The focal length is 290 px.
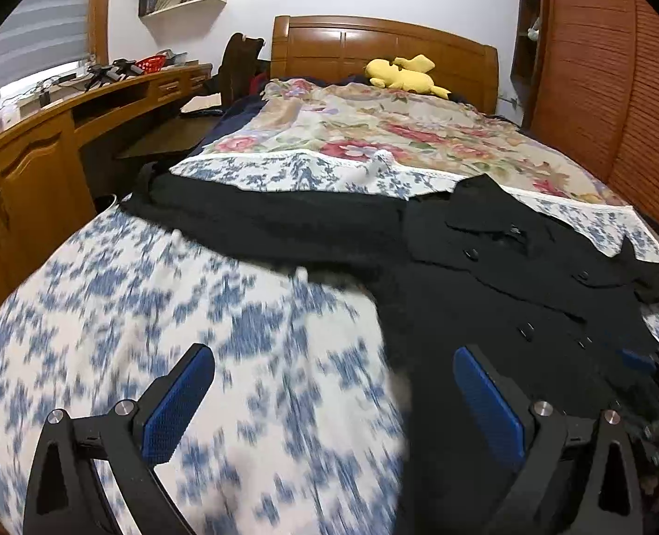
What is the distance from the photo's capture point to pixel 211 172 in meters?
0.486

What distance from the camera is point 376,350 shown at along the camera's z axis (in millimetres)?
233

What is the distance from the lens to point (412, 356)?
197 millimetres

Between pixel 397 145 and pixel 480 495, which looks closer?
pixel 480 495

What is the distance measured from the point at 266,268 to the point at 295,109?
34.27 inches

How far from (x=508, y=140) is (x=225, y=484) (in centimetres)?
129.7

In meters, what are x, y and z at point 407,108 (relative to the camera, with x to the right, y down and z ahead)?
(0.350, -0.717, 1.123)

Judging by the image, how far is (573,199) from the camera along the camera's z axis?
20.85 inches

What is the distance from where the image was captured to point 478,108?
140.2cm

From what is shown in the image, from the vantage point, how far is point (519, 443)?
0.179 ft

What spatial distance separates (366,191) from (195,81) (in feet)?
4.735

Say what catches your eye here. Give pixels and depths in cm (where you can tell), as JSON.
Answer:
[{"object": "yellow plush toy", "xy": [405, 76], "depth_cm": 120.5}, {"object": "flowered quilt", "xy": [377, 137], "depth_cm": 72.7}, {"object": "blue floral sheet", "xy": [153, 318], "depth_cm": 23.1}, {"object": "long wooden desk", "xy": [37, 141]}]

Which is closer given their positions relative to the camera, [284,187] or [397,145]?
[284,187]

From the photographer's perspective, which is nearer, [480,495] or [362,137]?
[480,495]

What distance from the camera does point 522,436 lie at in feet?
0.180

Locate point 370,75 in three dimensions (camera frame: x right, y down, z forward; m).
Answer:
(0.211, -0.997, 1.240)

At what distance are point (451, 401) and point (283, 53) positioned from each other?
1.747m

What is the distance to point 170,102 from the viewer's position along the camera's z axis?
1.096 metres
